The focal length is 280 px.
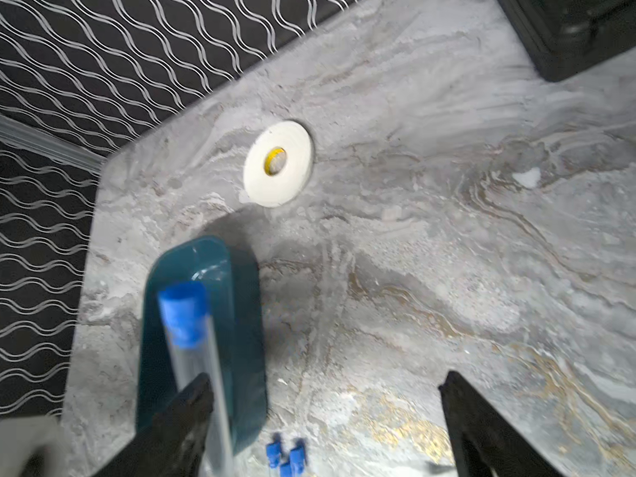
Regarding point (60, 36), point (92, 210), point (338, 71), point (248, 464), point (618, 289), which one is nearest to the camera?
point (618, 289)

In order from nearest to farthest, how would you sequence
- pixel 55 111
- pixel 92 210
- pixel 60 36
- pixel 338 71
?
1. pixel 338 71
2. pixel 60 36
3. pixel 55 111
4. pixel 92 210

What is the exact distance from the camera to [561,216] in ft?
0.778

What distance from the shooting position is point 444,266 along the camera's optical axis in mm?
278

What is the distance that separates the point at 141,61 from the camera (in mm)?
518

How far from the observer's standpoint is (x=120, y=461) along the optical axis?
6.5 cm

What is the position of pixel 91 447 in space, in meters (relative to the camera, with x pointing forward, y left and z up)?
(0.504, 0.378, -0.327)

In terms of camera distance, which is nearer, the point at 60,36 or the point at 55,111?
the point at 60,36

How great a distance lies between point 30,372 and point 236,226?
1.773 feet

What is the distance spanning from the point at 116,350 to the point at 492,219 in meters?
0.619

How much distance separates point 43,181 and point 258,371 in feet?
2.292

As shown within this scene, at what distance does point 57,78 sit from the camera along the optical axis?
0.543 metres

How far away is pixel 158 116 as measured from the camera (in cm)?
63.7

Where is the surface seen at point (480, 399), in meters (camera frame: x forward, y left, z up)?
(0.078, -0.045, -0.042)

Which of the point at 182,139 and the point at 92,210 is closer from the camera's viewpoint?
the point at 182,139

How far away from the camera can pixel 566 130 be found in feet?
0.809

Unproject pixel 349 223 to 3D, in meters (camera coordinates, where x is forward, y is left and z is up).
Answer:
(0.341, -0.038, 0.017)

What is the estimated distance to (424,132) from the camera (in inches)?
12.41

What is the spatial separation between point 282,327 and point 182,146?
397 mm

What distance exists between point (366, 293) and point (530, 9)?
28.8 cm

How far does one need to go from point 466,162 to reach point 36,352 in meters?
0.844

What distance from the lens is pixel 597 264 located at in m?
0.220

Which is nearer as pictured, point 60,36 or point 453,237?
point 453,237
